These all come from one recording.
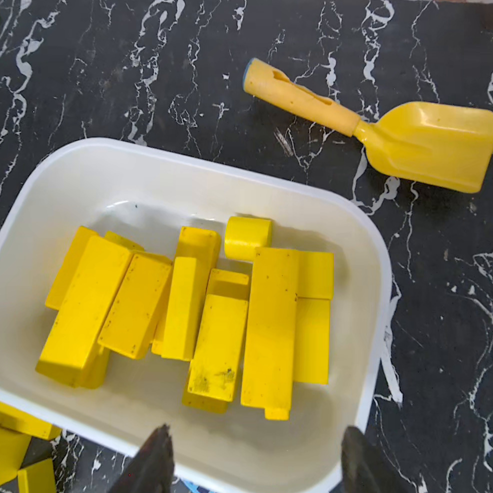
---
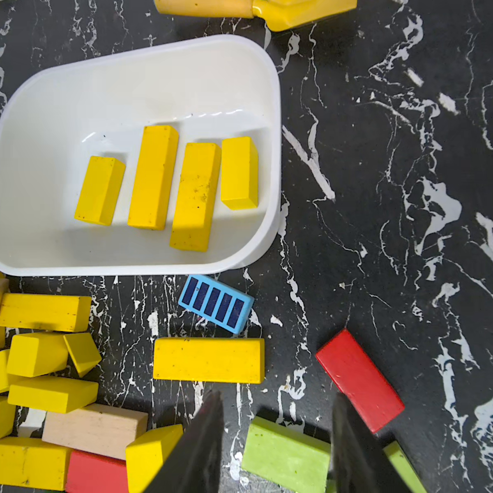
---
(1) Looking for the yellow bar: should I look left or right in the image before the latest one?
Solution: Left.
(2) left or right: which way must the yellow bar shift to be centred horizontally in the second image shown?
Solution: Right.
